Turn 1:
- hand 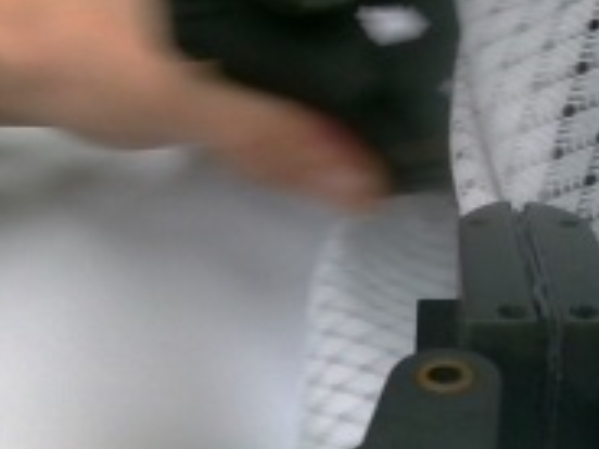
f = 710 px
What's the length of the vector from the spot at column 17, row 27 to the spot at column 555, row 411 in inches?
7.3

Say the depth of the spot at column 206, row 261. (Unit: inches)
9.2

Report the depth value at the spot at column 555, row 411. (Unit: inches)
3.0

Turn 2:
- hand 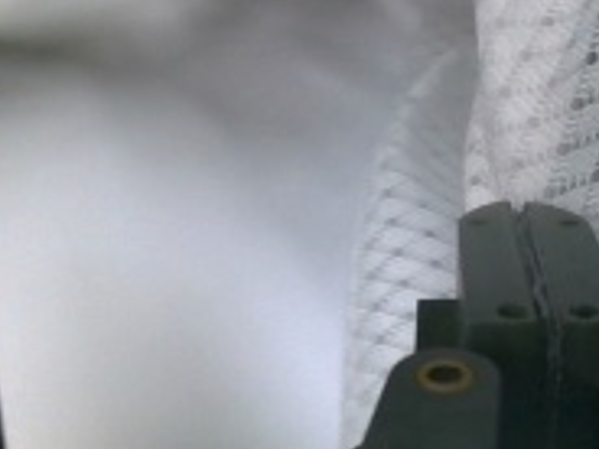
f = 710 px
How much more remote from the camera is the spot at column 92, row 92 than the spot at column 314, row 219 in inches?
2.9

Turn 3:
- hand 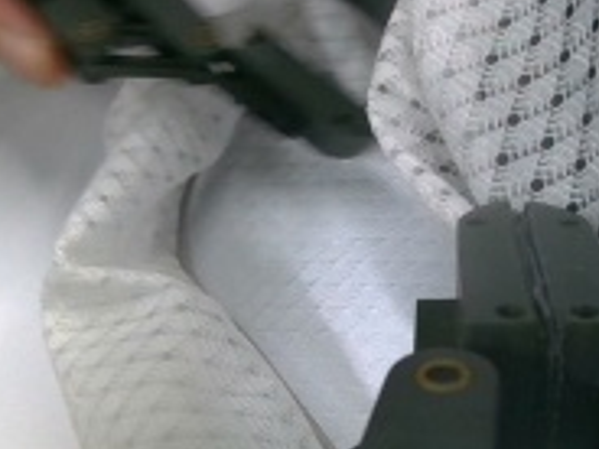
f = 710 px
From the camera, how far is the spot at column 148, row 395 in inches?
6.8

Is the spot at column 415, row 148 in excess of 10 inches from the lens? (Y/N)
N

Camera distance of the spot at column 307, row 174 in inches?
7.7

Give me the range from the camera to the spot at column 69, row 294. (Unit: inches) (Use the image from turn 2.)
8.6

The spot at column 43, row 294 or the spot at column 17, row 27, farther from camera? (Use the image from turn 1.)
spot at column 43, row 294

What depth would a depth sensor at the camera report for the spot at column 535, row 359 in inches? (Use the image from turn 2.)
3.1

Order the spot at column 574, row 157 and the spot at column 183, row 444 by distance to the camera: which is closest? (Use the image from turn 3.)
spot at column 574, row 157

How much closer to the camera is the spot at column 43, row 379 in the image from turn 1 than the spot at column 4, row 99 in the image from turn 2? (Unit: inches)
2.0

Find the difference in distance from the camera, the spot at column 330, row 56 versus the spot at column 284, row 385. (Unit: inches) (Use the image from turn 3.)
1.6

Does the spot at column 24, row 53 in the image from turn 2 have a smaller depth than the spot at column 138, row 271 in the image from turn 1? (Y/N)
N

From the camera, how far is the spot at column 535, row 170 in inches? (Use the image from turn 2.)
5.4

